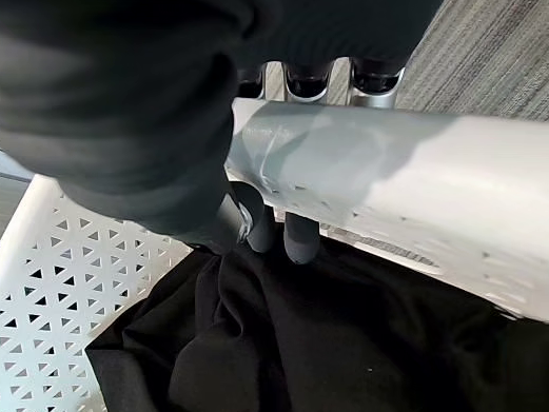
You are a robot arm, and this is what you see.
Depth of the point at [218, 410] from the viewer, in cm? 14.2 centimetres or so.
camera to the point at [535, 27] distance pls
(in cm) Around 67.0 centimetres.
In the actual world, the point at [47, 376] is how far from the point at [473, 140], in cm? They're about 22.8 centimetres apart.
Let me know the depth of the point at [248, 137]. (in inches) 4.1 inches.
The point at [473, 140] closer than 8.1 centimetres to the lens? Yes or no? Yes.
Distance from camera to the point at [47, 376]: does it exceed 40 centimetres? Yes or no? No.
